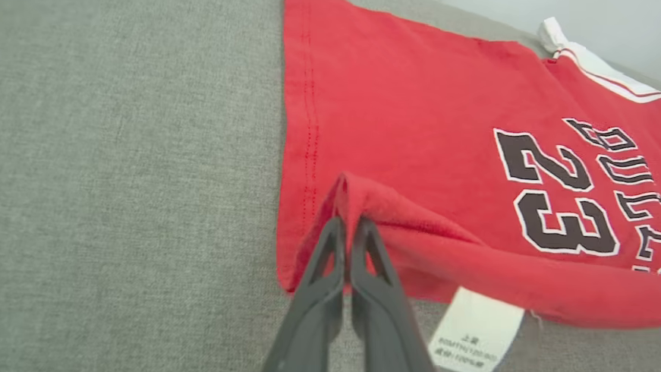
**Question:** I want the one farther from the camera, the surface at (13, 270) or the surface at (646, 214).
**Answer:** the surface at (646, 214)

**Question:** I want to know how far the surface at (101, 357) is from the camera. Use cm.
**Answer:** Depth: 13.0 cm.

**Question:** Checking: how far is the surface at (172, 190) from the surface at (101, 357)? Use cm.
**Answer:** Best guess: 6.9 cm.

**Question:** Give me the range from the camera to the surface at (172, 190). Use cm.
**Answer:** 16.3 cm from the camera.

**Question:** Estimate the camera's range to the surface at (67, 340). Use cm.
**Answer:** 12.9 cm from the camera.

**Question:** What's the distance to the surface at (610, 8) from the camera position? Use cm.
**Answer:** It's about 51.5 cm away.

